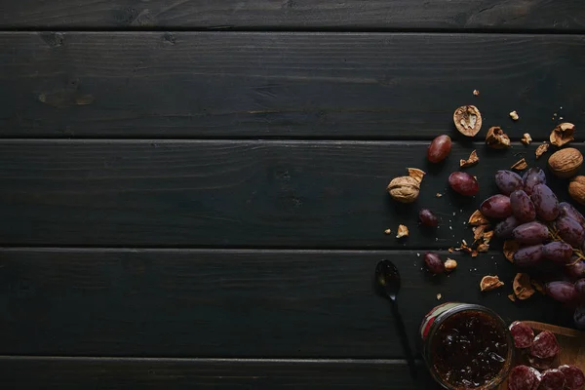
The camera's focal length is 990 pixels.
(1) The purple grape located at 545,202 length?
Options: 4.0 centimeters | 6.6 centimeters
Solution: 4.0 centimeters
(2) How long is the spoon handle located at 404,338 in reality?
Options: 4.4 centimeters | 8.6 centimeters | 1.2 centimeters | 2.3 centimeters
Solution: 8.6 centimeters
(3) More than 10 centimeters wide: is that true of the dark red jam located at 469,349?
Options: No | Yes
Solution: No
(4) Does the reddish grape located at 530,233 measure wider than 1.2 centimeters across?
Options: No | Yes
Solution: Yes
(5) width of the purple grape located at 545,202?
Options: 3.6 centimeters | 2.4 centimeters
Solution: 2.4 centimeters
